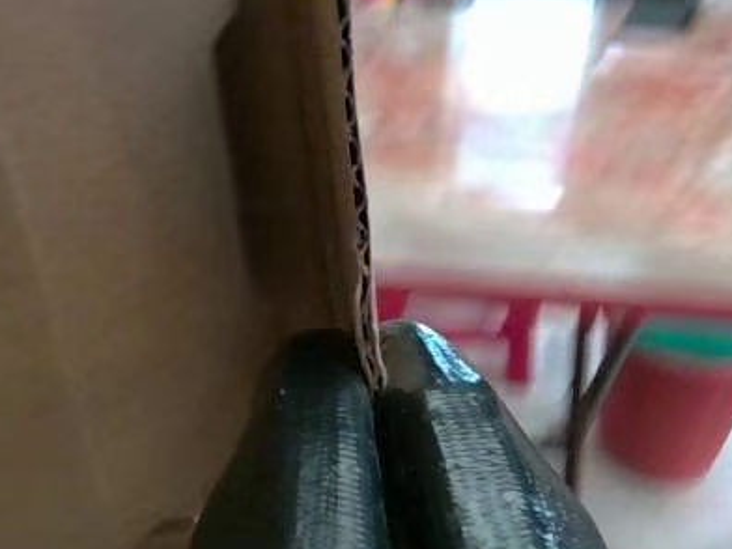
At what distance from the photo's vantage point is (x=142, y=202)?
91 mm

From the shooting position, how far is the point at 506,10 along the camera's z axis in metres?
0.956

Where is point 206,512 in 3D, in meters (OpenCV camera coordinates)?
(-0.013, 0.020, 0.063)

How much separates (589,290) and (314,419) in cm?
34.3

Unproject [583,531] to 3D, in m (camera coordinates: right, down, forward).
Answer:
(0.017, 0.020, 0.062)

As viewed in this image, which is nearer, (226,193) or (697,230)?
(226,193)

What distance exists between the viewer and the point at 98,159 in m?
0.087

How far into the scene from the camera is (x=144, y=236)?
0.303 ft

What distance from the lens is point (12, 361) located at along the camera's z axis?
0.303 feet

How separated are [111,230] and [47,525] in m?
0.047

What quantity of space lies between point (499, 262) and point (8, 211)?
0.328 m

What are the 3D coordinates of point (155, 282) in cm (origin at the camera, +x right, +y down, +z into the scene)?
(-2.6, 0.1, 9.4)

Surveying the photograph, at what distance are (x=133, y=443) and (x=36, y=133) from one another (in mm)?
42

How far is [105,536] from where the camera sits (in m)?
0.106

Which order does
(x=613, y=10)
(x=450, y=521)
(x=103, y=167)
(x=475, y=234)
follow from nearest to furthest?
(x=450, y=521), (x=103, y=167), (x=475, y=234), (x=613, y=10)

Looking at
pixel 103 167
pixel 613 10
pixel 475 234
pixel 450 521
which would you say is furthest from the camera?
pixel 613 10

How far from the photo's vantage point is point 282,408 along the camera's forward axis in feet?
0.225

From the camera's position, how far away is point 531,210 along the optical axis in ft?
1.471

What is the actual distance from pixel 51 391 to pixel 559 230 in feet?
1.199

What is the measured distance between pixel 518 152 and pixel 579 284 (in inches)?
6.47

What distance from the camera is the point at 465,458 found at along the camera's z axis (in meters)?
0.065

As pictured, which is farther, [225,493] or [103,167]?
[103,167]

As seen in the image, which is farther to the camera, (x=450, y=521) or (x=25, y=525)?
(x=25, y=525)
